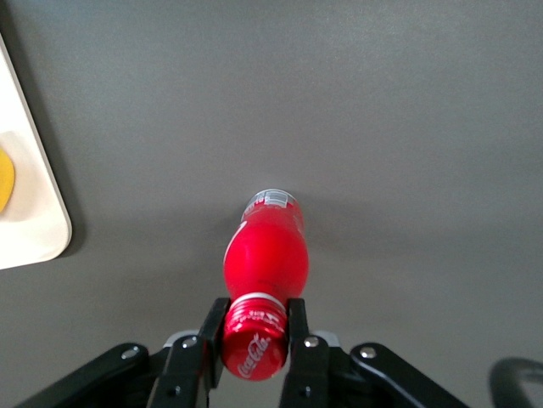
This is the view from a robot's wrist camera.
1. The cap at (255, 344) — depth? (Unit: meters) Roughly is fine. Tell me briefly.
Seen from the camera, the cap at (255, 344) lies at a depth of 0.12 meters.
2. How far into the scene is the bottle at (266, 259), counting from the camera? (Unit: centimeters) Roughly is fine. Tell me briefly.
The bottle at (266, 259) has a depth from the camera of 16 centimeters.
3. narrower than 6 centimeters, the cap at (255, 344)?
Yep.
